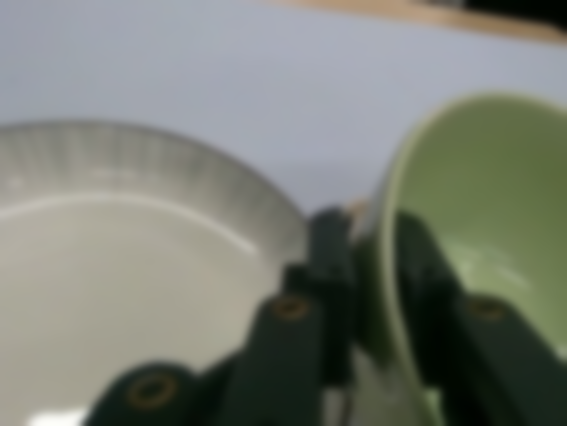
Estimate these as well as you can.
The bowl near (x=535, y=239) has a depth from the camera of 13.4 cm.
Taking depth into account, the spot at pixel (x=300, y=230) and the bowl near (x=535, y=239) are 9.1 cm apart.
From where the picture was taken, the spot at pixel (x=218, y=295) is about 18.0 cm away.
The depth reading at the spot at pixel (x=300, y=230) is 18.1 cm.
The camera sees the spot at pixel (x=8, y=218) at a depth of 17.4 cm.
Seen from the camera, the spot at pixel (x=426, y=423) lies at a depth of 6.3 cm.
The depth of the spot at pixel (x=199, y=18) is 31.7 cm.
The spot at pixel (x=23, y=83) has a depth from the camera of 23.3 cm.
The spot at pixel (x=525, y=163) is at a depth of 11.7 cm.
